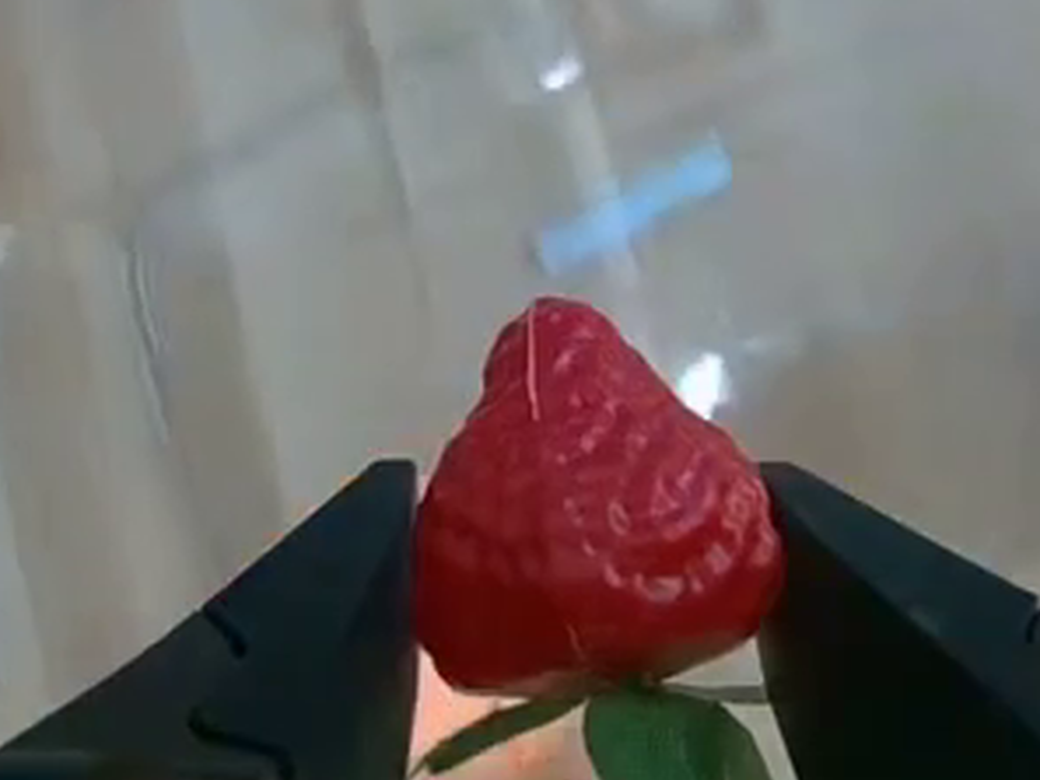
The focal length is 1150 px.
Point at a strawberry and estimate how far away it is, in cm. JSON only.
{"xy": [597, 543], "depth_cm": 8.8}
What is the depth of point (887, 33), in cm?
23.2
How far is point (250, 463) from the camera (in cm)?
26.9
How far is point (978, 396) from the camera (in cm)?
22.2
